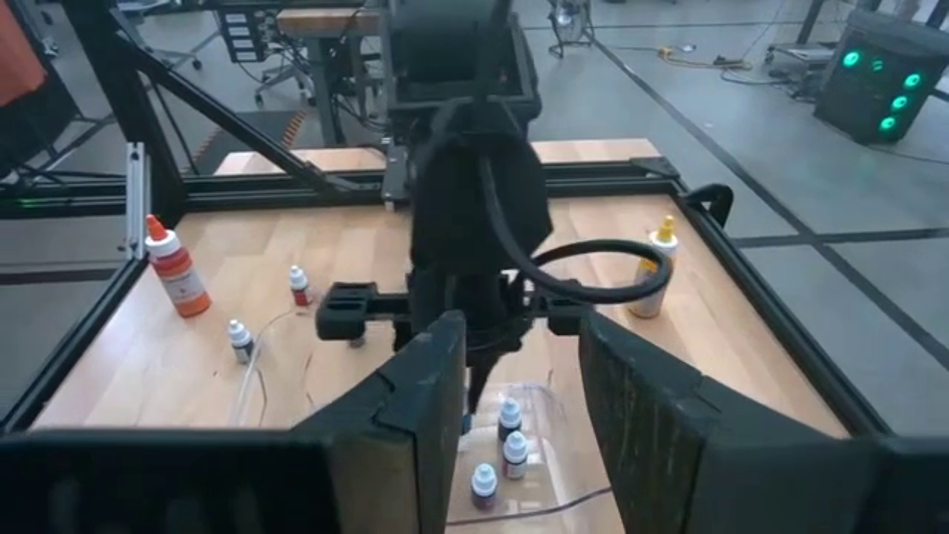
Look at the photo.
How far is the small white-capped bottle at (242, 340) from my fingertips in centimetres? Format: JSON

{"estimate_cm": 42.5}

